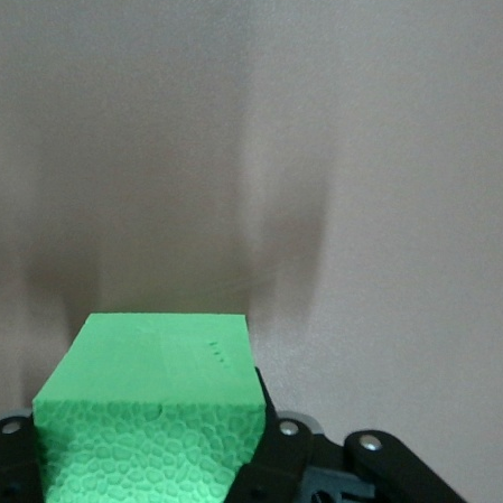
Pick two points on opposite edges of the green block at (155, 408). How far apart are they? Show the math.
Physical span ≈ 5.6 cm
Edges: (34, 408), (263, 408)
Span in the image = 263 − 34 = 229 px
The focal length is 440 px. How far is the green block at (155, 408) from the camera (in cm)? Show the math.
Depth = focal length × physical span / span in the image = 440 × 5.6 / 229 = 10.8 cm
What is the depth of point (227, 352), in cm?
13.2
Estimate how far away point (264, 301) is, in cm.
16.3
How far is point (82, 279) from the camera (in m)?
0.16
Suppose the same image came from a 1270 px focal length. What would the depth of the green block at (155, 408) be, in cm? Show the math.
Depth = focal length × physical span / span in the image = 1270 × 5.6 / 229 = 31.1 cm
